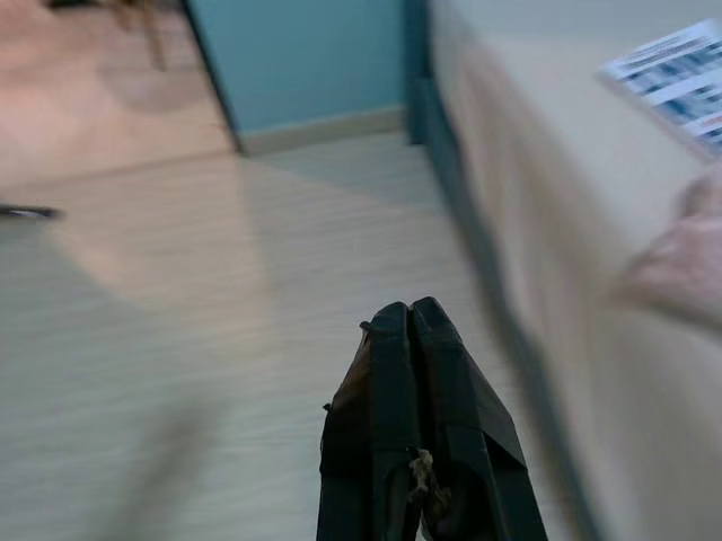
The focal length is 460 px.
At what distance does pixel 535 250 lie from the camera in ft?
1.759

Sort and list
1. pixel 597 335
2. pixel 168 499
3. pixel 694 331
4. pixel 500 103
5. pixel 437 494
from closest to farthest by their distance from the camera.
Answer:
pixel 437 494, pixel 694 331, pixel 597 335, pixel 500 103, pixel 168 499

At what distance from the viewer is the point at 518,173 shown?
21.72 inches

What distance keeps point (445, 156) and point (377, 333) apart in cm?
82.6

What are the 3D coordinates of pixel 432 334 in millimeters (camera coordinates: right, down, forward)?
(13, 12, 82)

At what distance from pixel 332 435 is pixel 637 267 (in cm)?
39.9

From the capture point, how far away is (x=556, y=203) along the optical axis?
0.482m

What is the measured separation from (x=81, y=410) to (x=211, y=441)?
263 mm

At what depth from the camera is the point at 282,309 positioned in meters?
0.915

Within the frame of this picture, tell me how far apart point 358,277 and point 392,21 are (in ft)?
1.845

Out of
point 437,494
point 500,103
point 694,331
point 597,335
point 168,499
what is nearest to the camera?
point 437,494

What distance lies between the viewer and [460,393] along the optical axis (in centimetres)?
7.0

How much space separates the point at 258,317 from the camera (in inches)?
35.90

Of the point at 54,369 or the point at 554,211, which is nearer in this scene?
the point at 554,211

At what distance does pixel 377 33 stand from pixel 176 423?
897 mm

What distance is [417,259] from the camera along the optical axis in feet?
3.096

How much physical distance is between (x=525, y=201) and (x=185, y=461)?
701 mm

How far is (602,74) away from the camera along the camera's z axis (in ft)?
1.777

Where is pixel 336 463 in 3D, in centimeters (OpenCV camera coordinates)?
(-0.3, 2.8, 6.5)

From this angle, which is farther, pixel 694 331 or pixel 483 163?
pixel 483 163

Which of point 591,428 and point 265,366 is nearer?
point 591,428

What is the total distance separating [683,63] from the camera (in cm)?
53.1

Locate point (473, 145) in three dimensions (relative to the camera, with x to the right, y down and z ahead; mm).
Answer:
(163, -177, 672)
